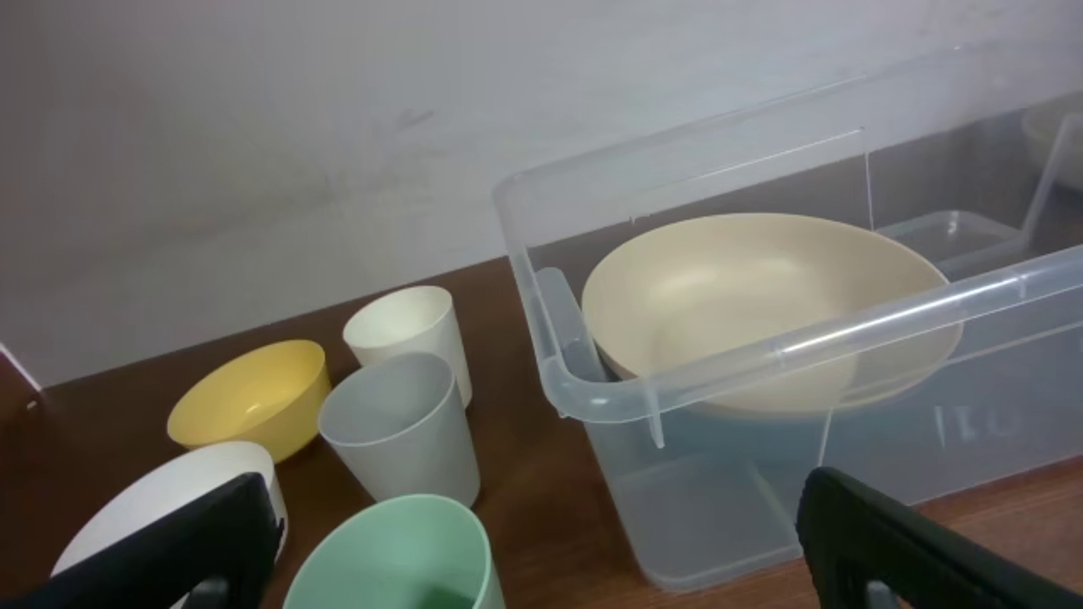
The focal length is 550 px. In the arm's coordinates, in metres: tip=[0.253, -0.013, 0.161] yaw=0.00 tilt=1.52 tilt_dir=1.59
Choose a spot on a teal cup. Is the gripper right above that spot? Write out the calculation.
Teal cup: pixel (403, 559)
Going straight down, the gripper lands: below the image
Offset right in the image: about -0.089 m
Offset up in the image: about 0.084 m
Image right, in the arm's axes = (cos(yaw), sin(yaw)) = (cos(0.00), sin(0.00)) = (1.000, 0.000)
Image up, in the arm's axes = (-sin(yaw), cos(yaw)) = (0.000, 1.000)
Move = offset right * image right + offset up * image up = -0.089 * (1.000, 0.000) + 0.084 * (0.000, 1.000) = (-0.089, 0.084) m
New position = tip + move = (0.253, -0.013) + (-0.089, 0.084) = (0.164, 0.071) m
Length of the move = sqrt((-0.089)^2 + 0.084^2) = 0.122 m
Lined up (within 0.02 m)? 0.122 >= 0.02, so no
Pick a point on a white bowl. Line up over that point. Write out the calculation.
White bowl: pixel (205, 467)
Going straight down, the gripper lands: below the image
Offset right in the image: about -0.261 m
Offset up in the image: about 0.192 m
Image right, in the arm's axes = (cos(yaw), sin(yaw)) = (cos(0.00), sin(0.00)) = (1.000, 0.000)
Image up, in the arm's axes = (-sin(yaw), cos(yaw)) = (0.000, 1.000)
Move = offset right * image right + offset up * image up = -0.261 * (1.000, 0.000) + 0.192 * (0.000, 1.000) = (-0.261, 0.192) m
New position = tip + move = (0.253, -0.013) + (-0.261, 0.192) = (-0.008, 0.179) m
Length of the move = sqrt((-0.261)^2 + 0.192^2) = 0.324 m
Lined up already (within 0.02 m)? 0.324 >= 0.02, so no
